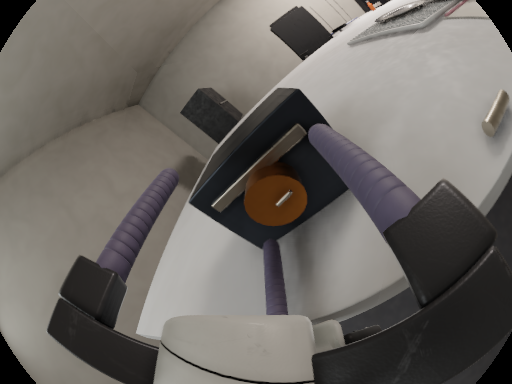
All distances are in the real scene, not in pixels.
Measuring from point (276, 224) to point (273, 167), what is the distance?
5.2 centimetres

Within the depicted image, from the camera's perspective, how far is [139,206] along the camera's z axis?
0.08 meters

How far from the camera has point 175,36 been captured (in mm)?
2006

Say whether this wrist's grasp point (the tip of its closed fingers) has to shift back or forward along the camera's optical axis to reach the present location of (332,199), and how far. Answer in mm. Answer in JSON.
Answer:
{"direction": "forward", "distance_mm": 30}

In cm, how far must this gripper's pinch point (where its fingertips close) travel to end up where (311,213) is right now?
7.9

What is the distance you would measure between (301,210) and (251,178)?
0.05m

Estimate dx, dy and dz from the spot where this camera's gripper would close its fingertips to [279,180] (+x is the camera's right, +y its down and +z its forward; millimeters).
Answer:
(21, -6, -11)

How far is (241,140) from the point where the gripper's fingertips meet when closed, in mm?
43

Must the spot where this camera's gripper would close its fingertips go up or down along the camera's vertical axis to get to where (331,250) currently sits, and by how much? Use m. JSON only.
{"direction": "down", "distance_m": 0.054}

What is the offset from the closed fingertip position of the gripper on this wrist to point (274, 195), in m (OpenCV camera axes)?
(0.018, 0.005, -0.004)

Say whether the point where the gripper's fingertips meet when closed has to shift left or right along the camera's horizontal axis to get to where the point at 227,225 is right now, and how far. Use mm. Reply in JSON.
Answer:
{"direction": "left", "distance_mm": 28}

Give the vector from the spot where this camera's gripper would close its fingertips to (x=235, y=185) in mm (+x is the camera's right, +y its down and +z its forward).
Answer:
(-15, -4, 12)

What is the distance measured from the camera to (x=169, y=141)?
120.01 inches

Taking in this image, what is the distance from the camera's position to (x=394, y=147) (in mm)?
140

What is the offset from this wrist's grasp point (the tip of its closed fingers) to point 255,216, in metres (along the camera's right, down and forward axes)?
(0.003, 0.023, 0.009)

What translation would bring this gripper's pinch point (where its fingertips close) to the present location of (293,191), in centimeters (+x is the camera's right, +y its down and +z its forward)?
(3.2, 0.2, -0.6)

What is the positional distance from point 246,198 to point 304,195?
47 millimetres

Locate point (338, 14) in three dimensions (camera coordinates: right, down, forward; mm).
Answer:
(1607, -3457, 1875)

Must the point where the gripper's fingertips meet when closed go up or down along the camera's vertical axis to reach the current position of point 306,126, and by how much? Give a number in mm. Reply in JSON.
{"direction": "up", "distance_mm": 50}

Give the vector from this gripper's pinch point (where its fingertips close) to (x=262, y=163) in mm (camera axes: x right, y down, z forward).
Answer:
(8, -21, 1)
